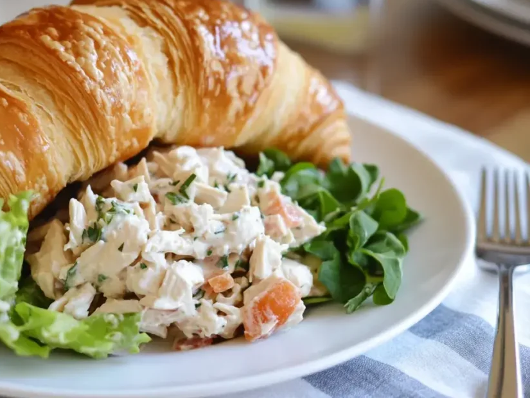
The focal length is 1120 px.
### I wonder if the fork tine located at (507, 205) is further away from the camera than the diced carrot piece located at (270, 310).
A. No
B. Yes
B

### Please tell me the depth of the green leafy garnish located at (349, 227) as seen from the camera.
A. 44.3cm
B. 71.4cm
A

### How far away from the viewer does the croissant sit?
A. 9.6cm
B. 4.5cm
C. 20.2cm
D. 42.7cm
D

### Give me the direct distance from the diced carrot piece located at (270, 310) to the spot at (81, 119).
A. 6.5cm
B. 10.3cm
B

